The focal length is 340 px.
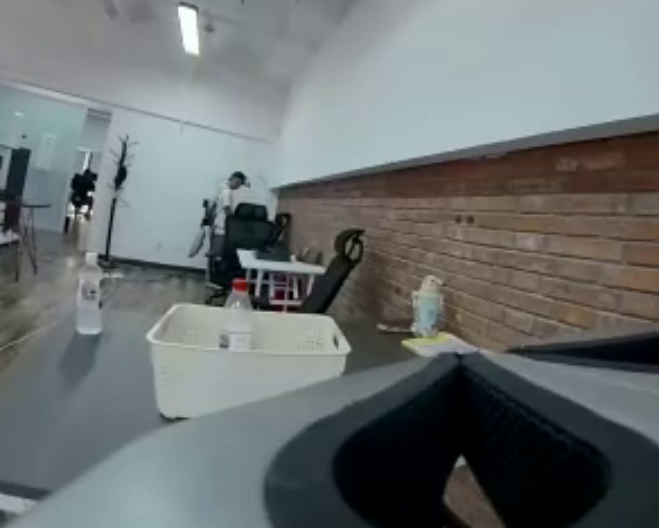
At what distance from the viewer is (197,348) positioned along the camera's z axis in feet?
2.02

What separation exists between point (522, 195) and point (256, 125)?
16.455 feet

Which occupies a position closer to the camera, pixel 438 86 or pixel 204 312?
pixel 204 312

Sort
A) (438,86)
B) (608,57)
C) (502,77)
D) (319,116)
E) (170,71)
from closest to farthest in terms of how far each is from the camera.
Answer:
(608,57) → (502,77) → (438,86) → (319,116) → (170,71)

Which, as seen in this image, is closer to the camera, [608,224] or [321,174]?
[608,224]

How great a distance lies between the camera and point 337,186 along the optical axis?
2651 millimetres

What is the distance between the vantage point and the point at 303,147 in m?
3.36

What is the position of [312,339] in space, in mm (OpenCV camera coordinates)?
(-45, 188, 894)

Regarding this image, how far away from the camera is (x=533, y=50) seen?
705 mm

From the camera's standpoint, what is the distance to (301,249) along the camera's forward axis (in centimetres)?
351.4

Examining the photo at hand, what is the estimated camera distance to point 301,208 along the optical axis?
3702 mm

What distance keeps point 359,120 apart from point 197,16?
2.57m

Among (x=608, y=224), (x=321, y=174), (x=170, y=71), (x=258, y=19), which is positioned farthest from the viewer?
(x=170, y=71)

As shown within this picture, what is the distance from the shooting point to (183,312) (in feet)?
2.75

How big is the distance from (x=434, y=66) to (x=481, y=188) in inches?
22.81

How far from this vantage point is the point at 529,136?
2.421 feet

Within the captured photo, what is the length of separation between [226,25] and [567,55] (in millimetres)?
4435

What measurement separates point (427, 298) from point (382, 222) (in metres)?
0.74

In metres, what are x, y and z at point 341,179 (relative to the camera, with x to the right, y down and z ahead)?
(0.077, -0.626, 2.548)

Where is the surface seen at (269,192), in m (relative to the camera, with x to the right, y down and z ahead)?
(-0.945, -1.069, 5.419)

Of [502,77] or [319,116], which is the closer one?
[502,77]

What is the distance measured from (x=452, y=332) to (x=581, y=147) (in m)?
0.80

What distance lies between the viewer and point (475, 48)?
37.69 inches
